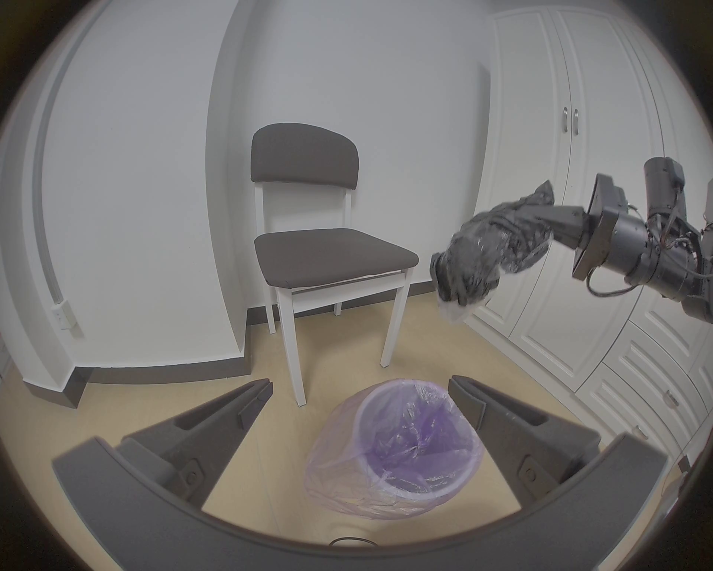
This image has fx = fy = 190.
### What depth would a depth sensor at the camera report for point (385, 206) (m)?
About 0.84 m from the camera.

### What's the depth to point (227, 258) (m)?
That's 0.54 m.

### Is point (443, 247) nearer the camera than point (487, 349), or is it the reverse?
Going with point (487, 349).

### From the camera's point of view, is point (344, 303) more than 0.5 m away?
yes

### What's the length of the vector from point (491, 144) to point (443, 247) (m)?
Looks like 0.65 m.

